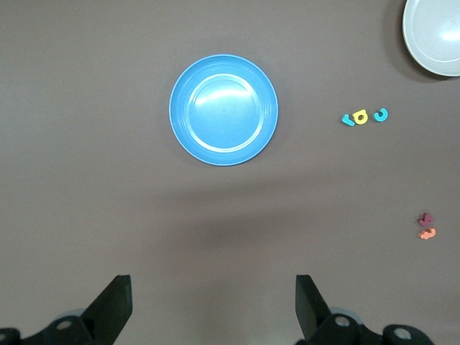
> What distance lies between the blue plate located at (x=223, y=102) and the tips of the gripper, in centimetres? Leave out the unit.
40.8
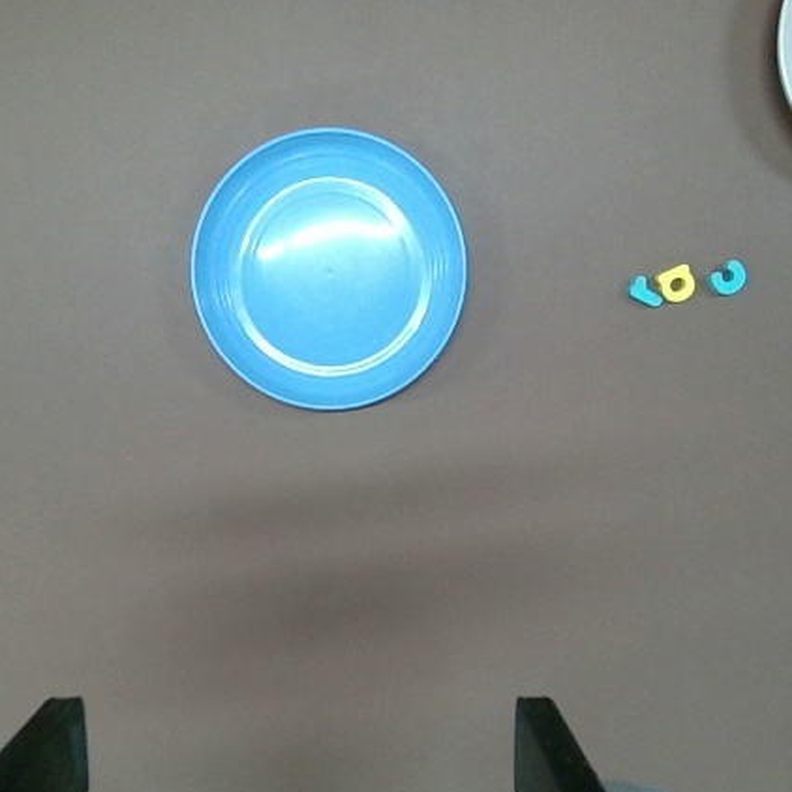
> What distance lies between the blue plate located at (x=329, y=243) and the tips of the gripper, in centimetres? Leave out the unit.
42.6
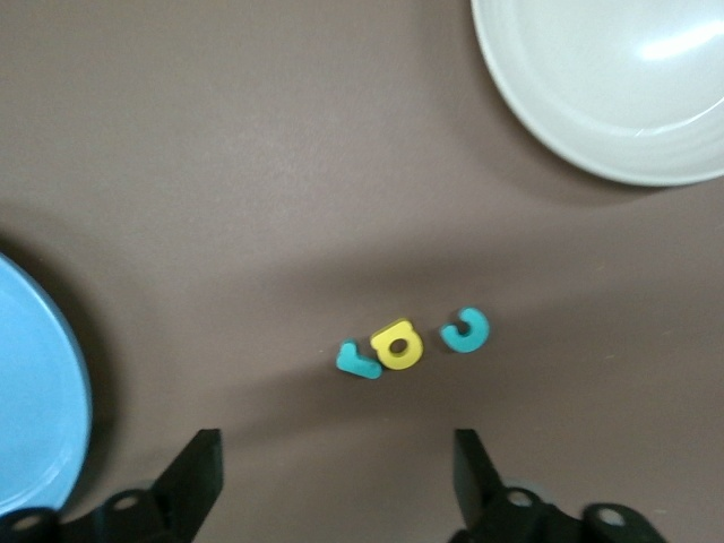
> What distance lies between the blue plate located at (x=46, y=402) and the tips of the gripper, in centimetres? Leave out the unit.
18.6
